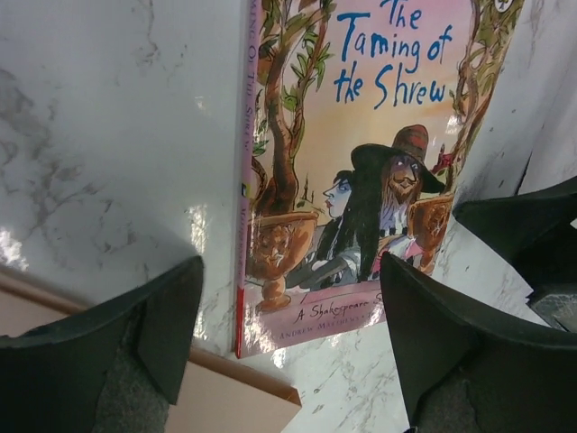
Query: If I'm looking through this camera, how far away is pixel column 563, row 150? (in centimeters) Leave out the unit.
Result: 30.6
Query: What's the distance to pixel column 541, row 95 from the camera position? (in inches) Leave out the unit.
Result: 9.7
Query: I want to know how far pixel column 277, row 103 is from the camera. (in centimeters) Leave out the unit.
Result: 13.3
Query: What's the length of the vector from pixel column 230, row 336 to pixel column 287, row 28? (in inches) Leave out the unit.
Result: 5.7
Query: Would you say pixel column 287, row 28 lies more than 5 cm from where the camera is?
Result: Yes
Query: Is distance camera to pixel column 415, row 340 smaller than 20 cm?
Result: Yes
